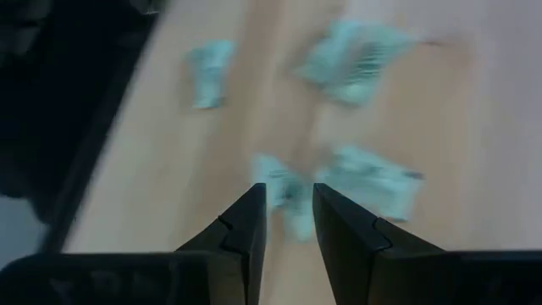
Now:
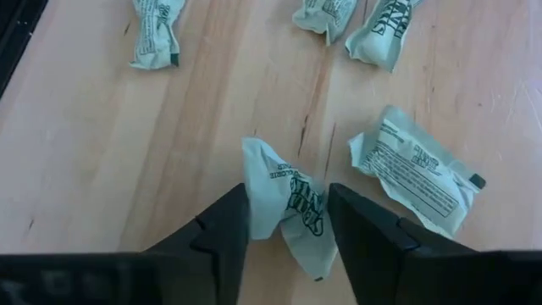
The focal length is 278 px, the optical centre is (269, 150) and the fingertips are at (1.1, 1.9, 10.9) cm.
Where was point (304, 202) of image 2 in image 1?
[293, 194]
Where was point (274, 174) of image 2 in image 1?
[276, 175]
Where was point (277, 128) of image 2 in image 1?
[283, 145]
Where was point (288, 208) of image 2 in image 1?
[284, 198]
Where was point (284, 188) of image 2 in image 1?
[280, 184]
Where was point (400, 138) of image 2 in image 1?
[354, 162]
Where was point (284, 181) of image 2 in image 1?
[281, 180]
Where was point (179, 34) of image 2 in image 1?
[224, 84]
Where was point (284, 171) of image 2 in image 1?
[283, 174]
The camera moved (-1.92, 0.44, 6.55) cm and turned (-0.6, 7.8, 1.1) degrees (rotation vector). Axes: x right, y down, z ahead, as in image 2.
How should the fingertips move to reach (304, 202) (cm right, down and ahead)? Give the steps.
Same point in image 1: (293, 194)
Lens distortion: small
Without the rotation = (293, 194) rotated by (0.6, -7.8, -1.1) degrees = (256, 191)
Disparity in x = 256 - 304 = -48 px
Pixels from centre = 256 - 269 = -13 px
Depth = (focal length · move right - pixels from centre · move ahead) / disparity = (278 · (-1.92) - (-13) · 6.55) / (-48) = (-533.76 - (-85.15)) / (-48) = -448.61 / (-48) = 9.3 cm
Right of the camera = (x - centre x) · depth / focal length = (304 - 269) · 9.3 / 278 = 1.2 cm
Down from the camera = (y - centre y) · depth / focal length = (202 - 150) · 9.3 / 278 = 1.7 cm
From the fingertips = (right, down, depth) - fingertips = (1.2, 1.7, 9.3) - (1.1, 1.9, 10.9) = (0.1, -0.2, -1.6) cm
Between the fingers? yes
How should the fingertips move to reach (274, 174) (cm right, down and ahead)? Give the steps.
Same point in image 1: (276, 175)
Lens distortion: small
Without the rotation = (276, 175) rotated by (0.6, -7.8, -1.1) degrees = (238, 172)
Disparity in x = 238 - 274 = -36 px
Pixels from centre = 238 - 269 = -31 px
Depth = (focal length · move right - pixels from centre · move ahead) / disparity = (278 · (-1.92) - (-31) · 6.55) / (-36) = (-533.76 - (-203.05)) / (-36) = -330.71 / (-36) = 9.2 cm
Right of the camera = (x - centre x) · depth / focal length = (274 - 269) · 9.2 / 278 = 0.2 cm
Down from the camera = (y - centre y) · depth / focal length = (174 - 150) · 9.2 / 278 = 0.8 cm
From the fingertips = (right, down, depth) - fingertips = (0.2, 0.8, 9.2) - (1.1, 1.9, 10.9) = (-0.9, -1.1, -1.7) cm
Between the fingers? maybe
